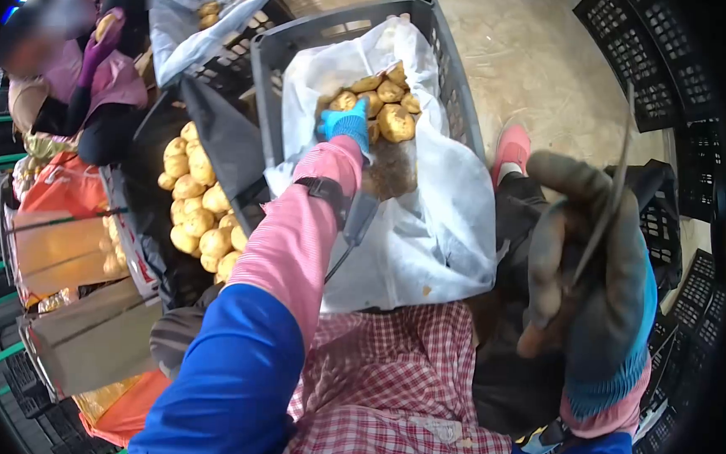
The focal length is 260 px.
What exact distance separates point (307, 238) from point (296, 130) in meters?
0.25

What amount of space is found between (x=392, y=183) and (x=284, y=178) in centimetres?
30.1

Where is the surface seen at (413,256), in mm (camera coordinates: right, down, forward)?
(78, 46, 387)

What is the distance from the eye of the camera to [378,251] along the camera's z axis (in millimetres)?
420

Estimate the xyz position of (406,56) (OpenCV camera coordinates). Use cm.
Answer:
(7.2, -26.1, 32.9)

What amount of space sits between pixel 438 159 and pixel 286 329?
0.32 metres

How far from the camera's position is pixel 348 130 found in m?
0.39

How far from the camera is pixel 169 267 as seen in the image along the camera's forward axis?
0.50m

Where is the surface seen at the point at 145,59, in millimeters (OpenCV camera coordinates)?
(-1020, -818, 685)

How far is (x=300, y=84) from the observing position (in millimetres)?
406

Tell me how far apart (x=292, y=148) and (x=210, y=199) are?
0.931ft

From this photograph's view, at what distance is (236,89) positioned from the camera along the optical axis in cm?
59.8

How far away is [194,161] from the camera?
1.524 ft

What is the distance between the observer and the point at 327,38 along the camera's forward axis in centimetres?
38.9

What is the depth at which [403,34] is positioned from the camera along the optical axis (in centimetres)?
33.5

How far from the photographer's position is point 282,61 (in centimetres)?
39.9

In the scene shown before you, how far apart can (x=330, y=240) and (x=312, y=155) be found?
0.13 meters
